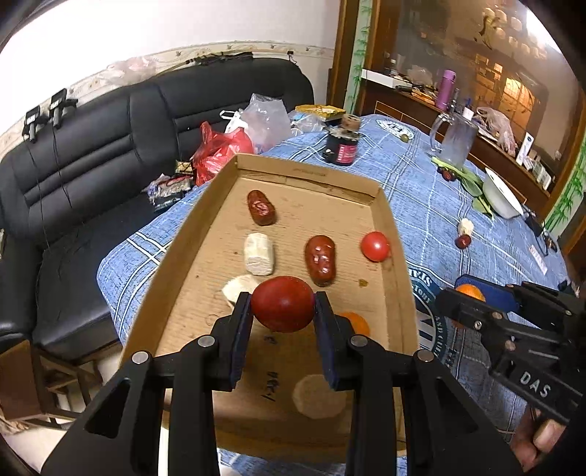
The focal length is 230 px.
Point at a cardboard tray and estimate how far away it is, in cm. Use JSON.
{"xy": [308, 175], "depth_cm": 29.0}
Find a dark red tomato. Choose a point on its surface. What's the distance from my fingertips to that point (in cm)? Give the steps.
Where the fingertips would meet: pixel (281, 298), depth ≈ 13.1 cm
Dark red tomato: pixel (283, 303), depth ≈ 10.2 cm
Forward = object depth - fingertip depth = 10.2 - 13.1 = -2.9 cm
Right of the fingertips ≈ 0.1 cm
Down from the fingertips ≈ -0.5 cm
Total distance = √(forward² + right² + down²) = √((-2.9)² + 0.1² + (-0.5)²) = 2.9 cm
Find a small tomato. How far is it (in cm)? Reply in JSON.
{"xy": [374, 245], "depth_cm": 22.0}
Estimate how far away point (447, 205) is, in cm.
33.4
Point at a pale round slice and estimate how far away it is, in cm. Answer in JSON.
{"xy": [319, 397], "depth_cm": 11.3}
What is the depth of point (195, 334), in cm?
15.9
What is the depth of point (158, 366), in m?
0.066
